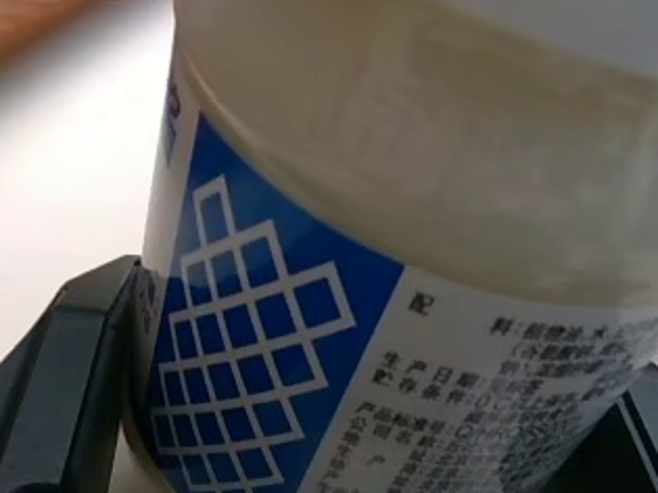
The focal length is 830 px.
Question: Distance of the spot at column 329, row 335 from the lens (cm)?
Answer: 6.6

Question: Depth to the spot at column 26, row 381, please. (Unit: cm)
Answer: 7.6

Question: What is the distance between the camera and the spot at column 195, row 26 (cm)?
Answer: 6.5

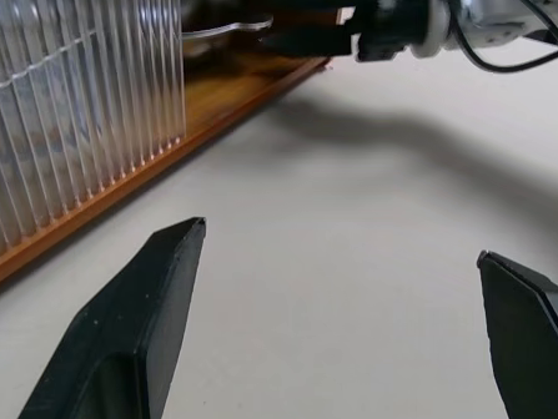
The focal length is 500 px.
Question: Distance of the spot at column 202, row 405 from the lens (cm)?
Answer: 20.6

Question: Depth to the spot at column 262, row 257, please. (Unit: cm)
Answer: 27.7

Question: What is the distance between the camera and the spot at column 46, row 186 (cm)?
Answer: 24.5

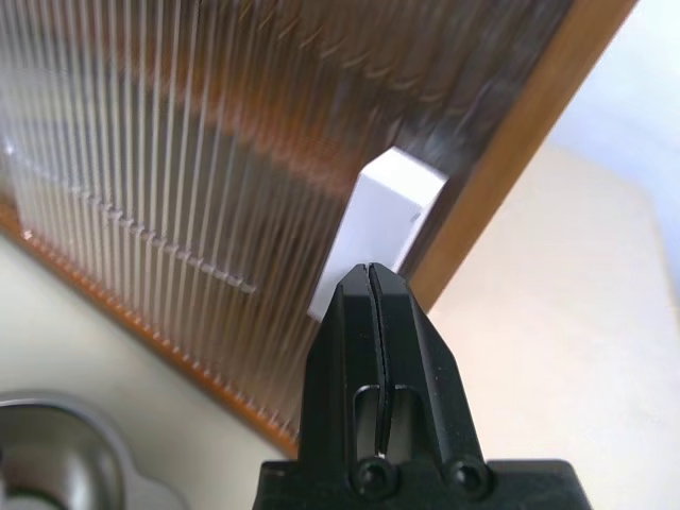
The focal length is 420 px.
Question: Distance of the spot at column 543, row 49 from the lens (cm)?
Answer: 8.9

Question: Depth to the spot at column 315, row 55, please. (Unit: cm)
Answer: 11.3

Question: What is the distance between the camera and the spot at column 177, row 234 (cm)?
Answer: 17.5

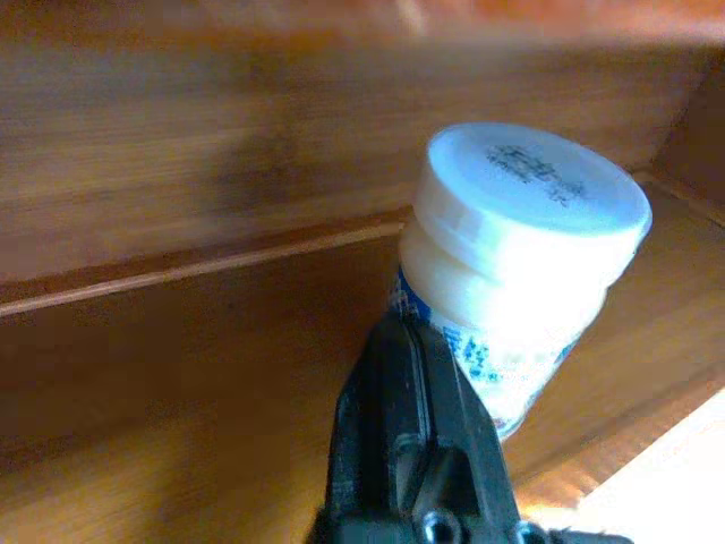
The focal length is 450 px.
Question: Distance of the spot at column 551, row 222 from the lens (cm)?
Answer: 8.2

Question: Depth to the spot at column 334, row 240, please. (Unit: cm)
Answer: 22.1

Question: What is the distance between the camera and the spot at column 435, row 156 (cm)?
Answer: 9.6

